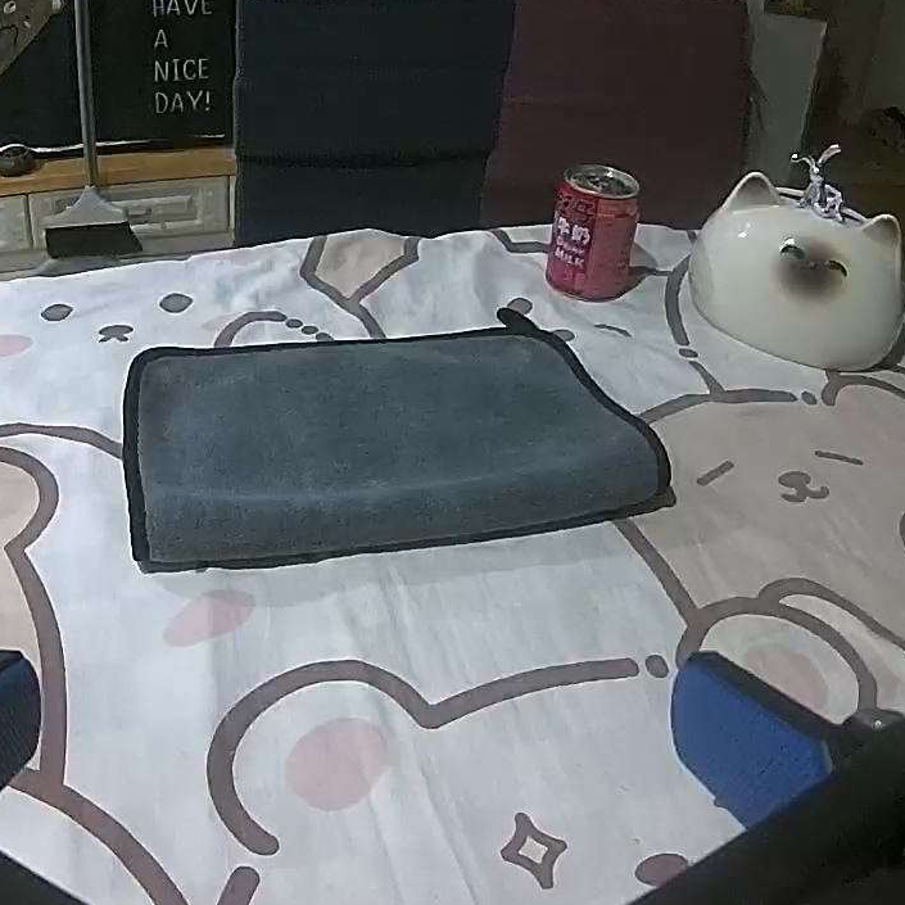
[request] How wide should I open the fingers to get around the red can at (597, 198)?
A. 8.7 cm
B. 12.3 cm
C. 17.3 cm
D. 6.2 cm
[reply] D.
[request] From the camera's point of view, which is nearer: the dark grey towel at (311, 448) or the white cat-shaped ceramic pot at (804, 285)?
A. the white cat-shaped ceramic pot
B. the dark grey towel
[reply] B.
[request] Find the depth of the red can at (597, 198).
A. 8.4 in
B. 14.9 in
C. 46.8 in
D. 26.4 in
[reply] D.
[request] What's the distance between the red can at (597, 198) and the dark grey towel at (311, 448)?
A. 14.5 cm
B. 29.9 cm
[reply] B.
